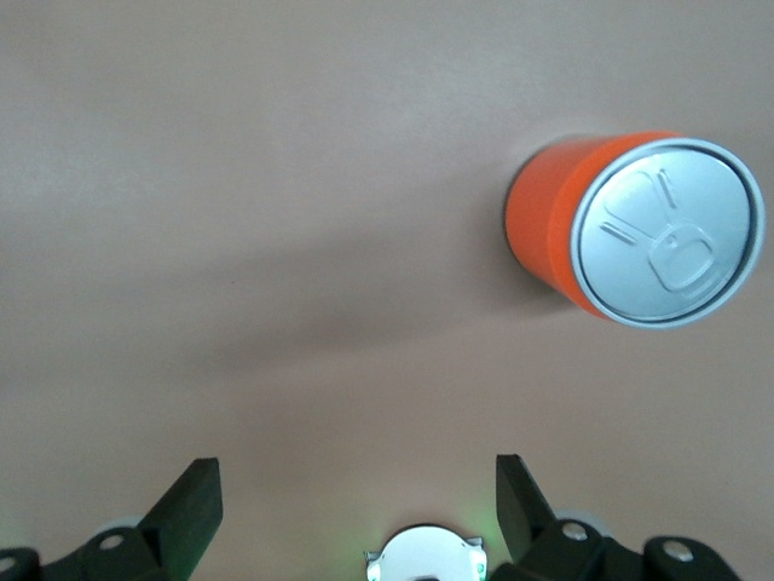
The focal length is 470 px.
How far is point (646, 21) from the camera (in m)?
0.536
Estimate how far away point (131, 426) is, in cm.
68.1
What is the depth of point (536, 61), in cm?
54.7
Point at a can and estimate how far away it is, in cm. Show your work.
Position in the image: (643, 224)
Edges: (634, 133), (634, 326)
Apparent size = 326 - 133 = 193 px
Physical size: about 16.8 cm
Depth = focal length * physical size / apparent size = 470 * 16.8 / 193 = 40.9 cm
